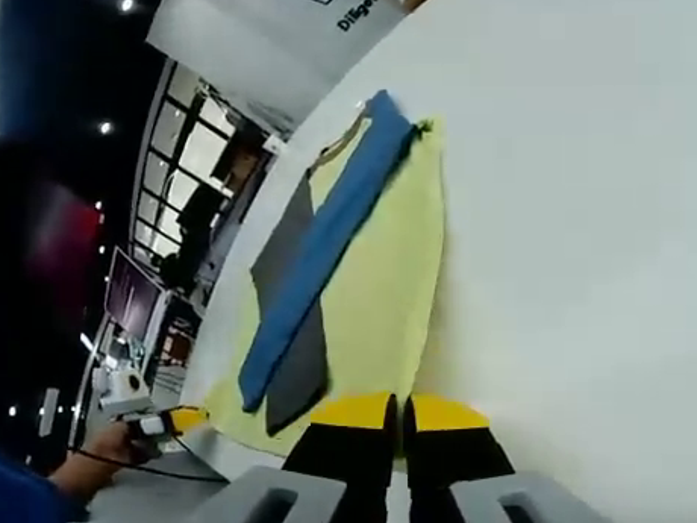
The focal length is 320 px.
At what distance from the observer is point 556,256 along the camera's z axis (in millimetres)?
109

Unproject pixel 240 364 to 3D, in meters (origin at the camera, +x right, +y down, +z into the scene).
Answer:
(-0.136, 0.127, 0.367)

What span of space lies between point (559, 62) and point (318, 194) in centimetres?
31.9

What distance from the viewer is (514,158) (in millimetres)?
155

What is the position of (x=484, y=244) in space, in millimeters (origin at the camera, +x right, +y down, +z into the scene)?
(66, -8, 147)

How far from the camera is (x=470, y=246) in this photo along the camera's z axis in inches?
6.07

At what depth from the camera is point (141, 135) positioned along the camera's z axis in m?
3.717

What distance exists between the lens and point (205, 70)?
2.364m

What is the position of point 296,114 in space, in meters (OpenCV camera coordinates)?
(-0.507, -1.328, 2.690)

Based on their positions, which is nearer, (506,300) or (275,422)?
(506,300)

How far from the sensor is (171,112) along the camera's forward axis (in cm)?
351.1

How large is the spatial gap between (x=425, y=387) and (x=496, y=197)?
103 mm

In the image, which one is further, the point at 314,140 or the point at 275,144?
the point at 275,144

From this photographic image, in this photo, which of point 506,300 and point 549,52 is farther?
point 549,52

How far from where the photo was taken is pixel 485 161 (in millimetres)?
175

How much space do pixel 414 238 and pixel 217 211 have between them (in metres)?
3.346

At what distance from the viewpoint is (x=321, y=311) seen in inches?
9.76

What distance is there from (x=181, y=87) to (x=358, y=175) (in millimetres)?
4176

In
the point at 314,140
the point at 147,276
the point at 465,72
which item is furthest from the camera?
the point at 147,276

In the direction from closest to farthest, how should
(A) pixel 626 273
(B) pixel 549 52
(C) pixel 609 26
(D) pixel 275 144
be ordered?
1. (A) pixel 626 273
2. (C) pixel 609 26
3. (B) pixel 549 52
4. (D) pixel 275 144

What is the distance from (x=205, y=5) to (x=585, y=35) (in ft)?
10.028

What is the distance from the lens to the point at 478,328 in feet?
0.417

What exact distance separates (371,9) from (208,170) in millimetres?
3134
